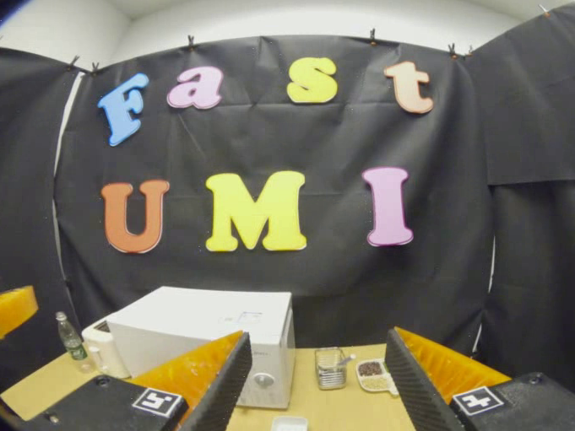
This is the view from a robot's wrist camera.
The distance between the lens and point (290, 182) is 949mm.
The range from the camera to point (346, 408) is 462mm.
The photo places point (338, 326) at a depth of 900mm.
